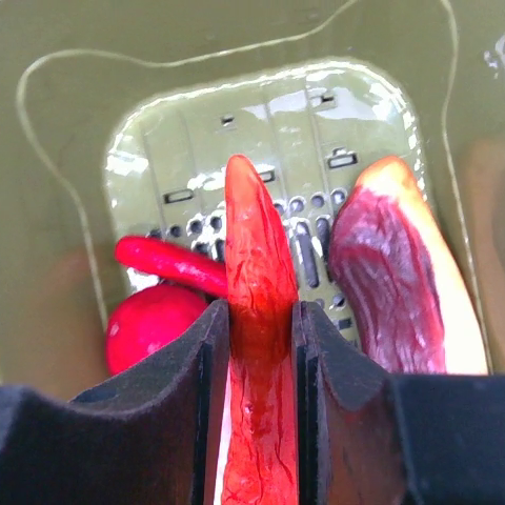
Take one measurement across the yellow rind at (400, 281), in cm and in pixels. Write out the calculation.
Physical size ~ 7.8 cm
Edges: (350, 303), (453, 258)
Size in the image = sqrt((453 - 350)**2 + (303 - 258)**2) = 112 px
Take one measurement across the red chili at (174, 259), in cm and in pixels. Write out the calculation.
Physical size ~ 2.6 cm
Edges: (168, 280), (179, 245)
Size in the image = sqrt((179 - 168)**2 + (280 - 245)**2) = 37 px
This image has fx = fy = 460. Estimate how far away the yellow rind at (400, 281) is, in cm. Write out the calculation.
Depth = focal length * physical size / size in the image = 460 * 7.8 / 112 = 32.0 cm
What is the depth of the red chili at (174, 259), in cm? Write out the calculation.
Depth = focal length * physical size / size in the image = 460 * 2.6 / 37 = 32.3 cm
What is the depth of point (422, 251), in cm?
31.5
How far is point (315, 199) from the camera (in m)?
0.35
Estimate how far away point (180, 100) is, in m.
0.34
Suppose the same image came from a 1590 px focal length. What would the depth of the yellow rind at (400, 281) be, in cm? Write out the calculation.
Depth = focal length * physical size / size in the image = 1590 * 7.8 / 112 = 110.7 cm
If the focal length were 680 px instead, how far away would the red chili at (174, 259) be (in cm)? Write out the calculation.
Depth = focal length * physical size / size in the image = 680 * 2.6 / 37 = 47.8 cm
